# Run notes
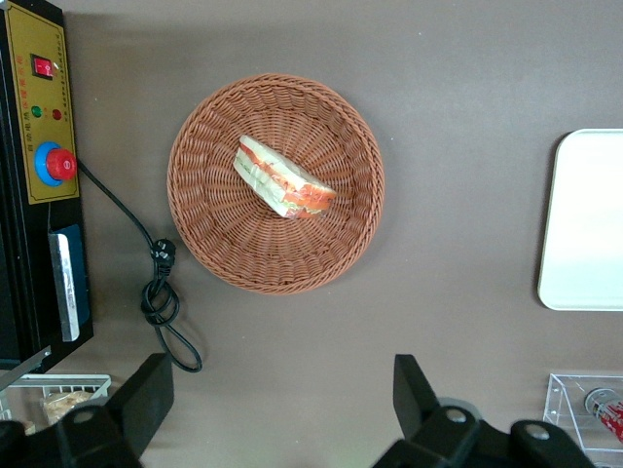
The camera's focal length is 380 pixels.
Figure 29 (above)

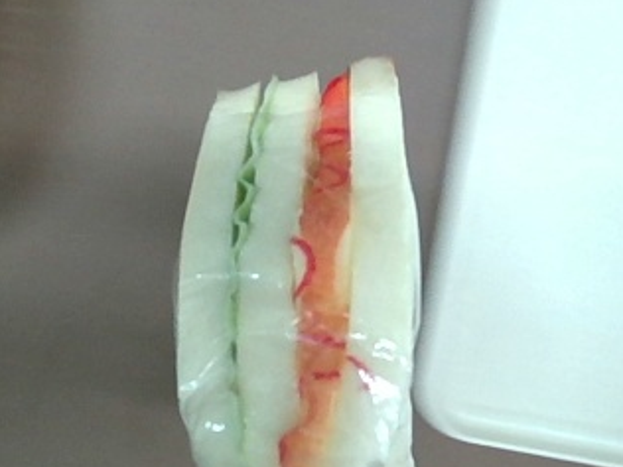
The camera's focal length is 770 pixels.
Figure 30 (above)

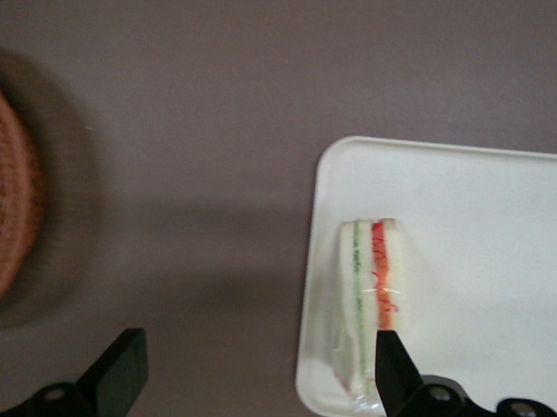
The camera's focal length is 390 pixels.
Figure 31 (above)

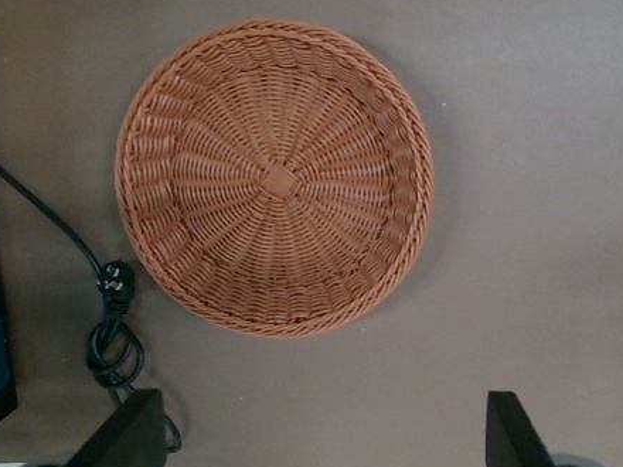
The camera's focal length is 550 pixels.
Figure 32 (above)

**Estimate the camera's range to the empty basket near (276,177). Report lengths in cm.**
54.2 centimetres

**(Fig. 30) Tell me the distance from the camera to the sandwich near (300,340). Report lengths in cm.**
13.9 centimetres

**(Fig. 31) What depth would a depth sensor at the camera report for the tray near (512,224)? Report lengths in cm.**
33.2 centimetres

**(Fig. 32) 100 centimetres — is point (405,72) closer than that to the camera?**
yes

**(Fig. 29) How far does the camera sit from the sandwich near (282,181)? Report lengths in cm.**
43.8 centimetres

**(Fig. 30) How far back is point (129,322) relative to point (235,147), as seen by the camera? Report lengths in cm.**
26.0 centimetres

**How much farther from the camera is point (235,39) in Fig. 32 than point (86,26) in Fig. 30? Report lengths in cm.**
7.5 centimetres

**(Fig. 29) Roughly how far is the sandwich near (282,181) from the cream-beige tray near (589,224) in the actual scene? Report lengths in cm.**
45.1 centimetres

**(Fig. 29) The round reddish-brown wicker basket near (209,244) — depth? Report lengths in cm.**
54.2 centimetres

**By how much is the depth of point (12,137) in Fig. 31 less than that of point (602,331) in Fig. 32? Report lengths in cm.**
22.3 centimetres

